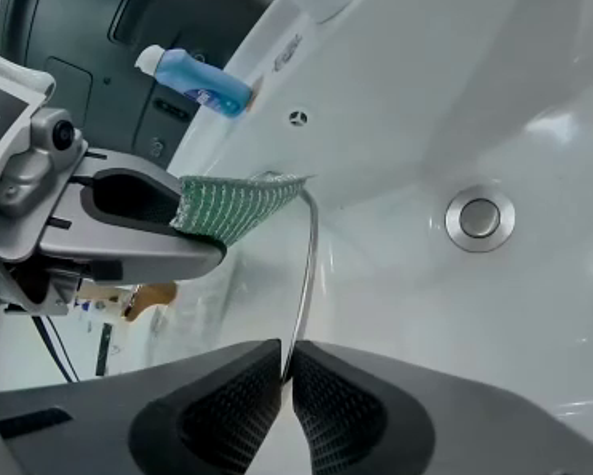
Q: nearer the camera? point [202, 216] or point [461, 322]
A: point [202, 216]
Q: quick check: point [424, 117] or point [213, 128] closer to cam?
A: point [424, 117]
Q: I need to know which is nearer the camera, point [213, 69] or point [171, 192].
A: point [171, 192]
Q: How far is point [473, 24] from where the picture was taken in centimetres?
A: 10.5
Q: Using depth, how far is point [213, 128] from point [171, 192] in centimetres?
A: 18.8
